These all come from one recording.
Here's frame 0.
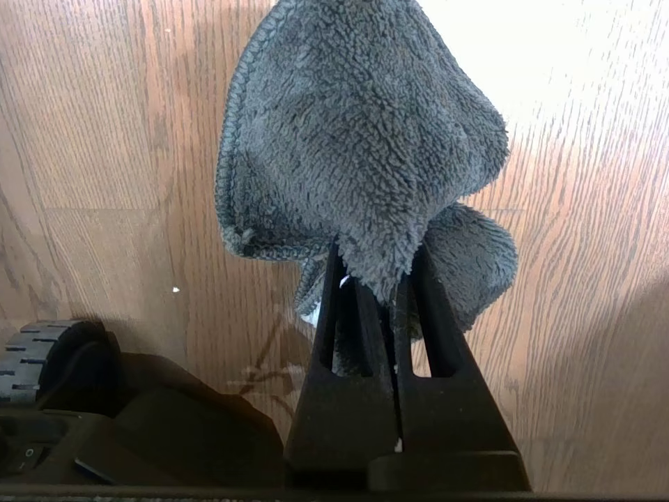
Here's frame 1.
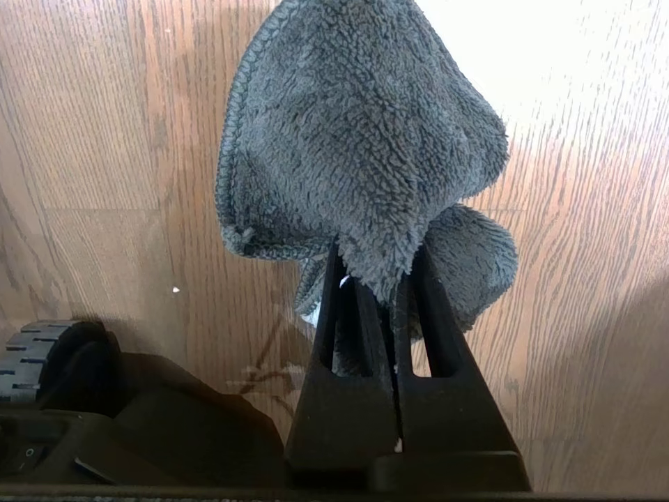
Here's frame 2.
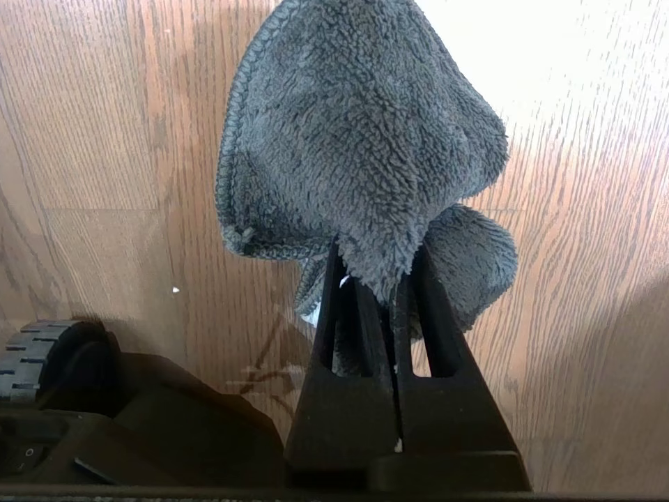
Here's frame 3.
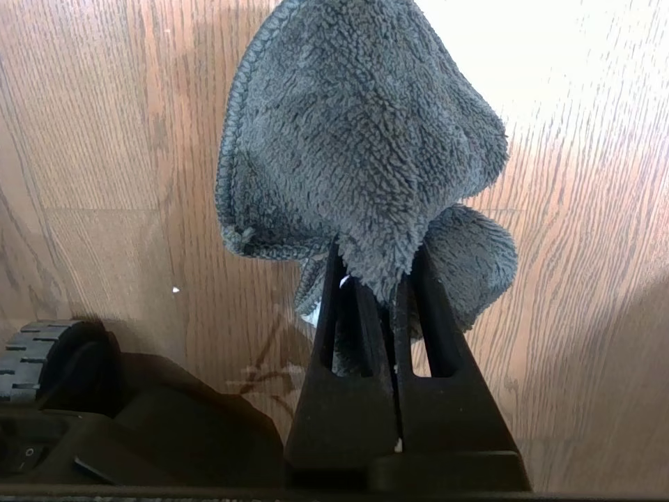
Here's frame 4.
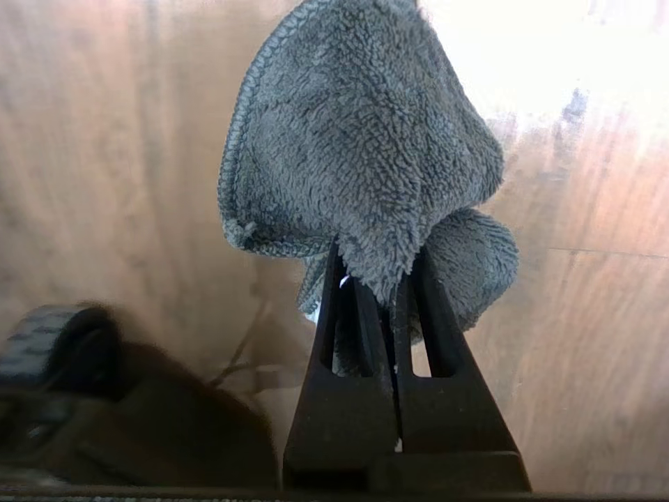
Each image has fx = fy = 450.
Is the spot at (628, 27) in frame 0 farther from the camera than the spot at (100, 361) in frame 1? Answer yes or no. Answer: No
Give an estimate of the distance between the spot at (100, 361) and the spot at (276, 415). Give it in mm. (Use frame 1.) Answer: 222
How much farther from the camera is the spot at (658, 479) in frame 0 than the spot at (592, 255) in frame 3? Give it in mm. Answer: 110
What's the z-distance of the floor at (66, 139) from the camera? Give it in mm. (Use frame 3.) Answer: 448
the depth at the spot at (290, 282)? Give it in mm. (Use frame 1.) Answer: 504
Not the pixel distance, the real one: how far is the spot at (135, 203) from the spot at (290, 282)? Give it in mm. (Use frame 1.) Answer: 182
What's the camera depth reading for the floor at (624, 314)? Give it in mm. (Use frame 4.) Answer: 502
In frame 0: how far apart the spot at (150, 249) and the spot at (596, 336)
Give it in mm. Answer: 509
